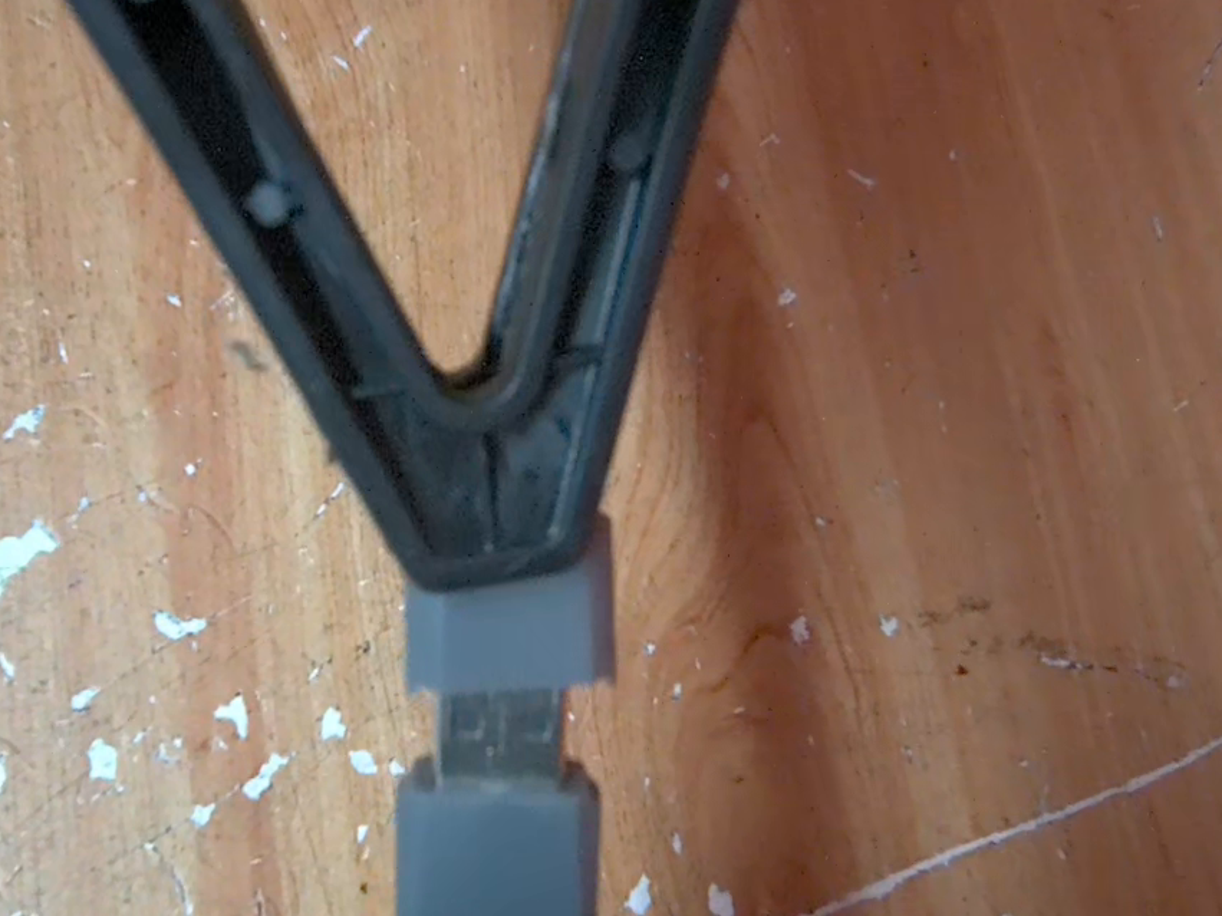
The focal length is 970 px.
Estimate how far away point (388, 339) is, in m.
0.076
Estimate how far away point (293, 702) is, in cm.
17.6
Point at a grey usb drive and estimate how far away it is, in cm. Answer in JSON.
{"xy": [504, 636], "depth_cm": 9.2}
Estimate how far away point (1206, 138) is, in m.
0.232
